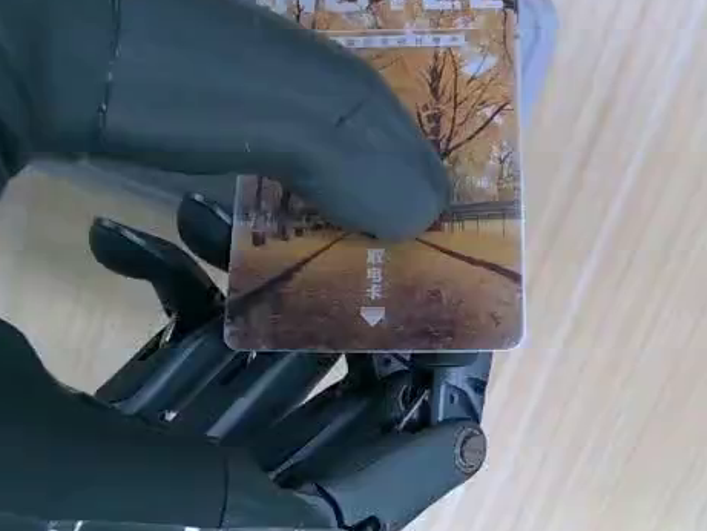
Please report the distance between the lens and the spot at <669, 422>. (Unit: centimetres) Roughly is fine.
Approx. 21 cm.
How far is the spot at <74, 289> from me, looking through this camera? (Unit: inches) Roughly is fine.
Approx. 7 in.
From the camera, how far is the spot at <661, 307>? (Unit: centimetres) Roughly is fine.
Approx. 20 cm.
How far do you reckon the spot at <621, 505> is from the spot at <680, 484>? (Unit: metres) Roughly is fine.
Approx. 0.02 m.
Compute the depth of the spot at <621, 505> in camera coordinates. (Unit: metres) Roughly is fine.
Approx. 0.22 m.
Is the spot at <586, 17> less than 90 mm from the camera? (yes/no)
No.
